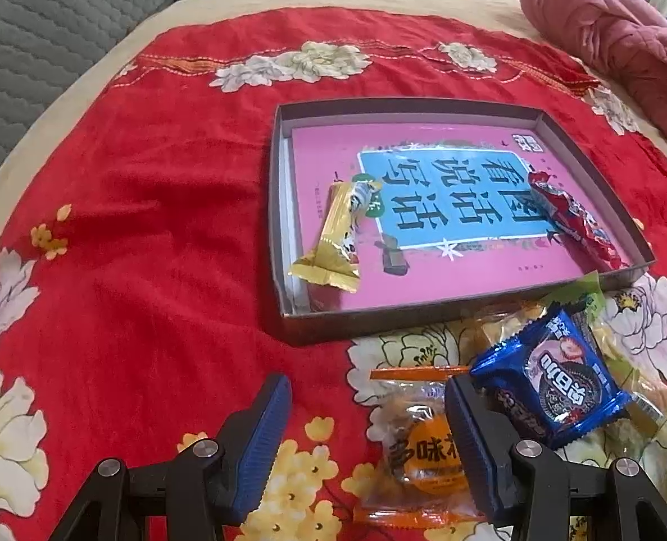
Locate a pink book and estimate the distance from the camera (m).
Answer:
(434, 277), 0.226 m

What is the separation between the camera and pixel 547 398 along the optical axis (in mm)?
134

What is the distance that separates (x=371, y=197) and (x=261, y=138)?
0.129 meters

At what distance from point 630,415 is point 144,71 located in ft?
2.192

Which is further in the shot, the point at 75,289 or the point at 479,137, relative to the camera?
the point at 479,137

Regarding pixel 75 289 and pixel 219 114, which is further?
pixel 219 114

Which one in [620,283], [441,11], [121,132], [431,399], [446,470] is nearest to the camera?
[446,470]

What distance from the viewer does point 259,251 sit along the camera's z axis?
0.238 metres

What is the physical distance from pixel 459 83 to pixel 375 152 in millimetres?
197

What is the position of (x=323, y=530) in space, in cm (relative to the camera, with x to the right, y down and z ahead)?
(-0.8, 12.4, 13.3)

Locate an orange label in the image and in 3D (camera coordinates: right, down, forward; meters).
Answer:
(423, 445), at (0.041, 0.082, 0.143)

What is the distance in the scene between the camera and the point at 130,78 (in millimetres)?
394

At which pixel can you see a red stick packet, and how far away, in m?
[575, 221], 0.232 m

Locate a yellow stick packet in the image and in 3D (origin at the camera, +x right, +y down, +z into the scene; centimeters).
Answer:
[335,238], at (0.1, -1.8, 19.8)

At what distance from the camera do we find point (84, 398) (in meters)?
0.175

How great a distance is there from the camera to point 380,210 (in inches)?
10.27

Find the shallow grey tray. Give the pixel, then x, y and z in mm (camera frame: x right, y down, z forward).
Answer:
(322, 325), at (-6, 30, 186)

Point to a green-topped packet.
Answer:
[580,294]

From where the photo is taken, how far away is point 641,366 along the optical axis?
0.589 feet

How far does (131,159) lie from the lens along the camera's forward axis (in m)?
0.287

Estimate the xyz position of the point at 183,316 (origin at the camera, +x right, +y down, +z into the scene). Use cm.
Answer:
(-9.3, 2.7, 19.9)

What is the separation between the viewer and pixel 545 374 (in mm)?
140

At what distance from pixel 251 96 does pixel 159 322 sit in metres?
0.280
